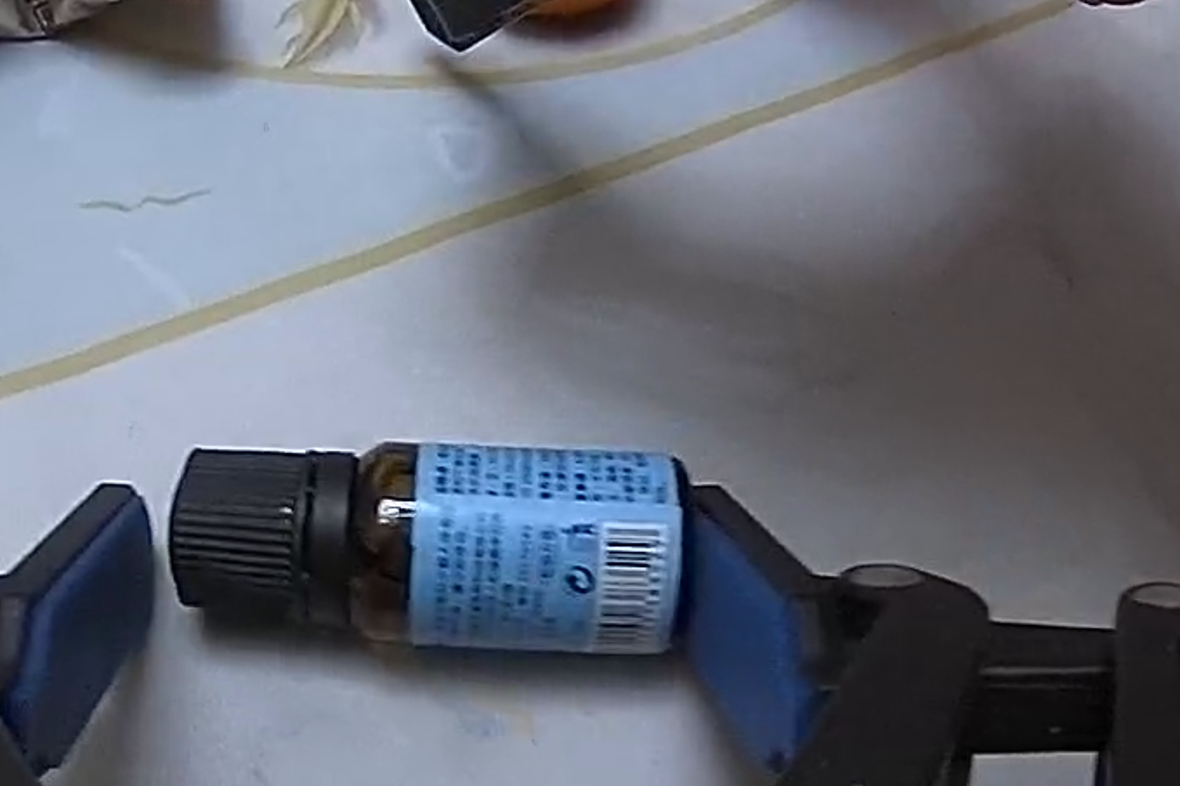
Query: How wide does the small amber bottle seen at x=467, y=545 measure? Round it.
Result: 2 centimeters
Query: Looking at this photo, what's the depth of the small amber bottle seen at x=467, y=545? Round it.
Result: 14 centimeters
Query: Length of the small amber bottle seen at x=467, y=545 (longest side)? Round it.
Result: 6 centimeters
